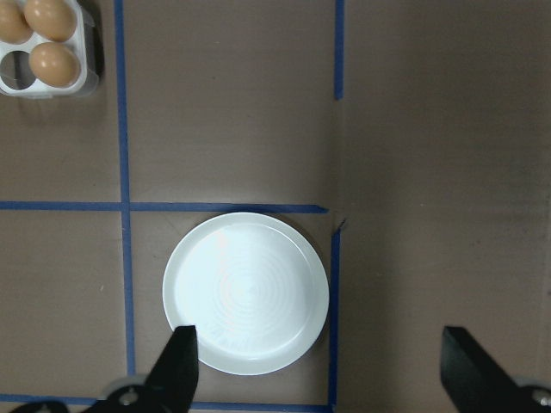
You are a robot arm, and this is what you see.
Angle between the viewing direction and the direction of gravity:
6°
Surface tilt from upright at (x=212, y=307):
88°
